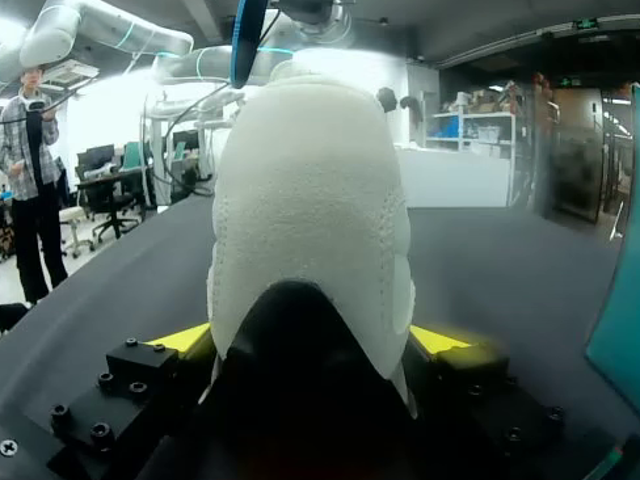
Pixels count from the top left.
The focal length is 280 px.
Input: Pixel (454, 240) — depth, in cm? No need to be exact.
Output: 30
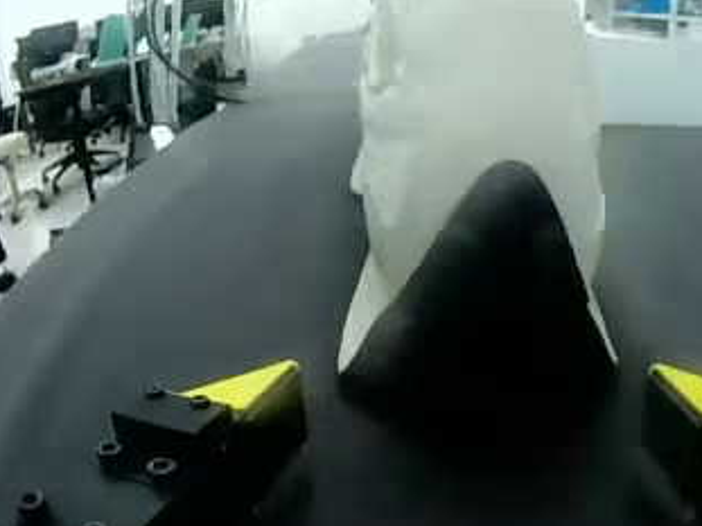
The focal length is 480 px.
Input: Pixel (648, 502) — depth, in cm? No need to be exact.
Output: 10
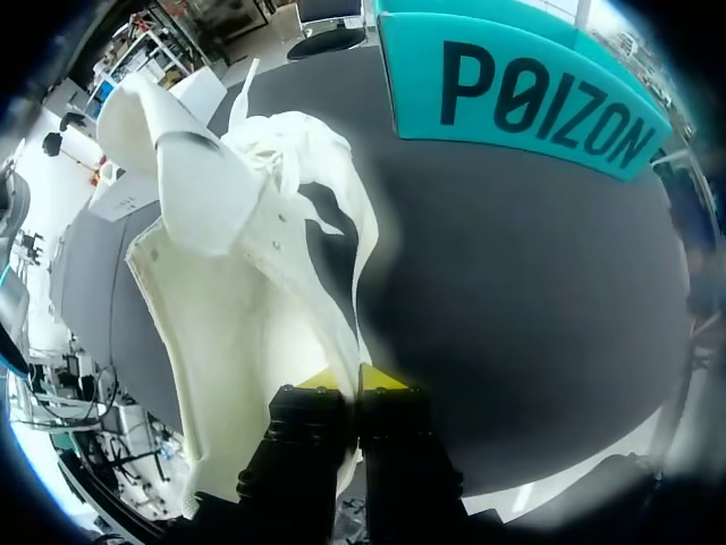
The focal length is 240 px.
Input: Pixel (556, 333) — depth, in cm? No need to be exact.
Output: 17
